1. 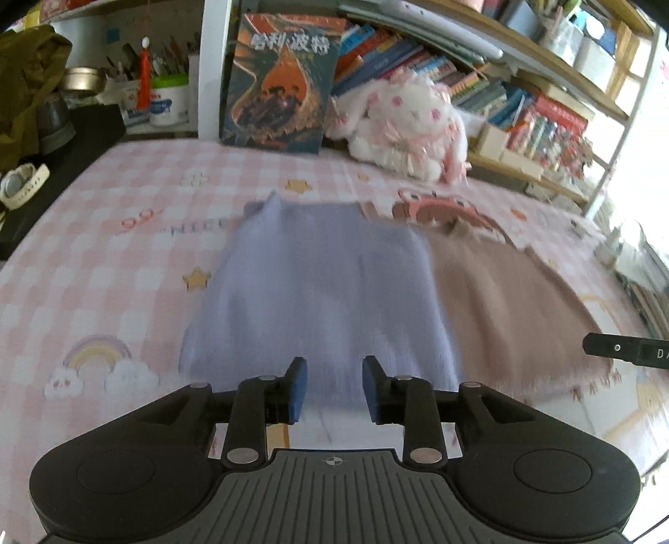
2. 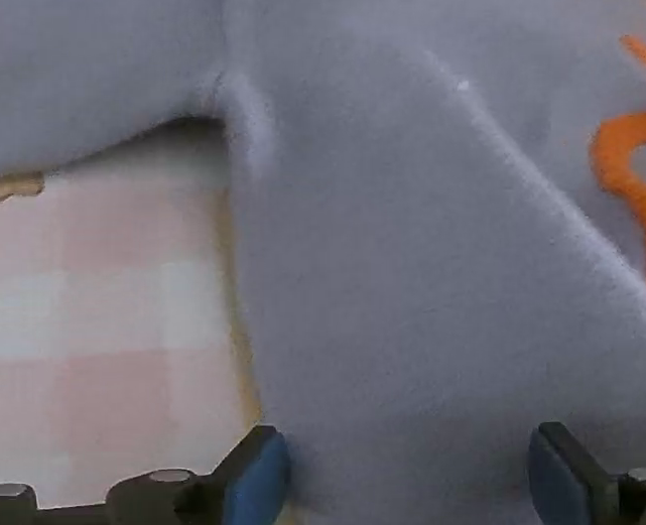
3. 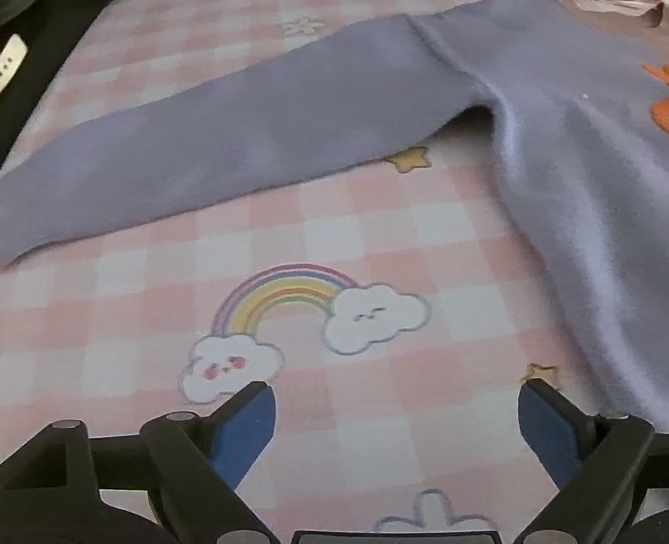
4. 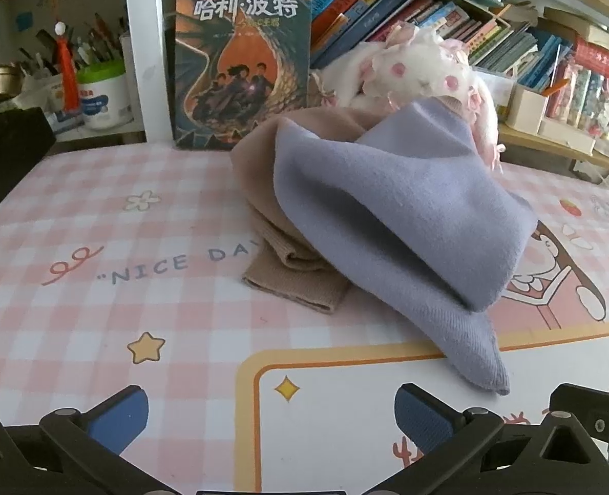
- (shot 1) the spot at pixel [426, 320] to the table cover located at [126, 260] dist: 11 in
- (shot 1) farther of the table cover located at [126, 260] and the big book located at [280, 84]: the big book
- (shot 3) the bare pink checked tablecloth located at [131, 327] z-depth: 9 in
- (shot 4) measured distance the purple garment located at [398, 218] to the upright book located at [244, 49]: 12 in
